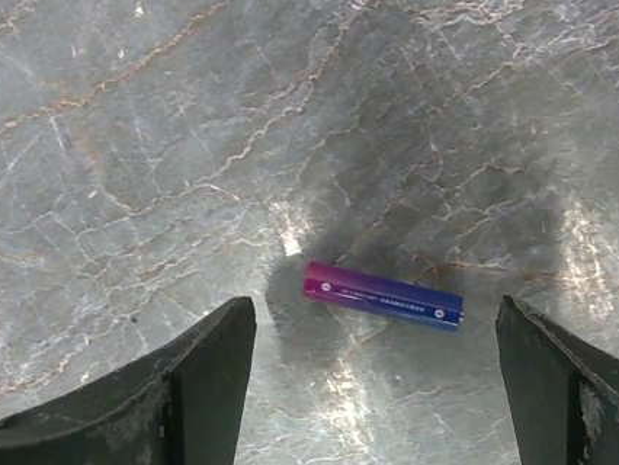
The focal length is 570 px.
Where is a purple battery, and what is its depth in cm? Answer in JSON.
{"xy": [329, 284], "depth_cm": 15.3}
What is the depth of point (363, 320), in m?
0.162
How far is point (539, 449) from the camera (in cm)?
11.3
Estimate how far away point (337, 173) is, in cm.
15.5
